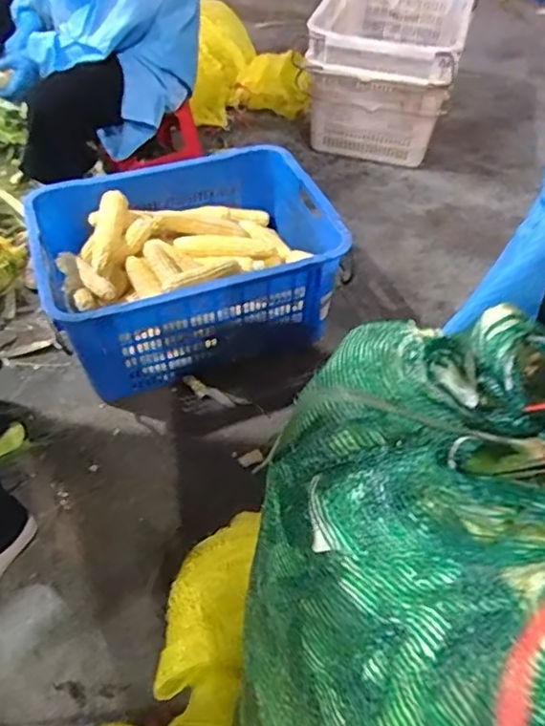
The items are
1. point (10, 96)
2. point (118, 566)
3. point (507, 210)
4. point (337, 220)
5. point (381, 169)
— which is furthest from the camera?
point (381, 169)

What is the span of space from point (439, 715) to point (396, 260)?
4.546ft

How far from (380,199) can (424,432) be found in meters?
1.541

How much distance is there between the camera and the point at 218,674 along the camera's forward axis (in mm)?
795

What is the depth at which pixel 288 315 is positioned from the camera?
1.240 metres

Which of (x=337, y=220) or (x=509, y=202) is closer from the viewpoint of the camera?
(x=337, y=220)

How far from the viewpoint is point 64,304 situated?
1.192m

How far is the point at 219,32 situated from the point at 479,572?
2.293 meters

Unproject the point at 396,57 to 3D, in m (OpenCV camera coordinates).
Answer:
(0.346, -0.853, 1.622)

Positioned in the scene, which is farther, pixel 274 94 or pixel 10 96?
pixel 274 94

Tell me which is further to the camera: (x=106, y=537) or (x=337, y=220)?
(x=337, y=220)

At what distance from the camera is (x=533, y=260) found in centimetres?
43.3

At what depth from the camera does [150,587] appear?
0.998 metres

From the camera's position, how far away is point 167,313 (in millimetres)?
1092

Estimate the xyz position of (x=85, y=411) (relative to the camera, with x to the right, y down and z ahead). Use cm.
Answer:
(-39.5, 10.2, 122.8)

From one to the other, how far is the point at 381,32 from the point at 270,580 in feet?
7.061

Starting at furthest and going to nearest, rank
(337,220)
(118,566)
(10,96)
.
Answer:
(10,96), (337,220), (118,566)

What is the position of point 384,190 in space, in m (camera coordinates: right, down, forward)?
(0.351, -0.540, 1.818)

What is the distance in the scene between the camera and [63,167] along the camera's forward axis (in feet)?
4.519

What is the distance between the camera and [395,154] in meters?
1.810

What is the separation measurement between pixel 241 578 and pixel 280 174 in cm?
91.6

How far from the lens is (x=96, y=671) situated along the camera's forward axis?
0.916 metres

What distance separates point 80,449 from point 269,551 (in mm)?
836
